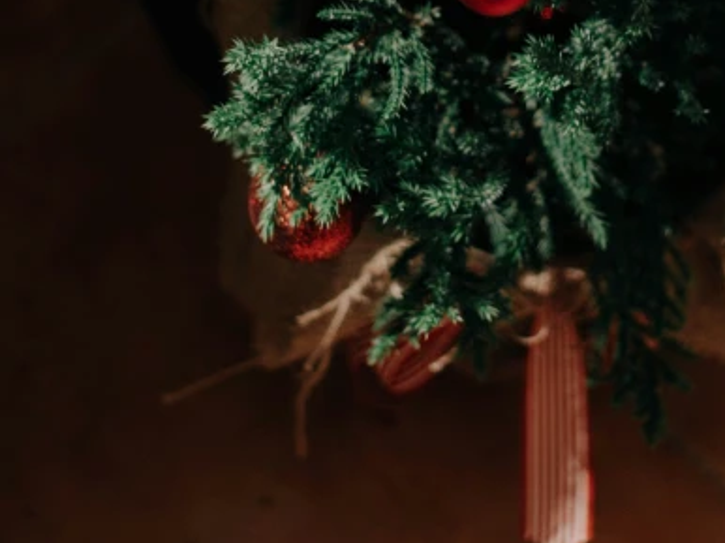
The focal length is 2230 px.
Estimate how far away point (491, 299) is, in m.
0.990
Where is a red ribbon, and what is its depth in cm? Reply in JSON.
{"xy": [556, 438], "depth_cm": 117.6}
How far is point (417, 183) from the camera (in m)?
0.975
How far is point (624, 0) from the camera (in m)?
0.942
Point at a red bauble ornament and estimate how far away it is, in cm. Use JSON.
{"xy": [303, 228], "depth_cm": 100.7}
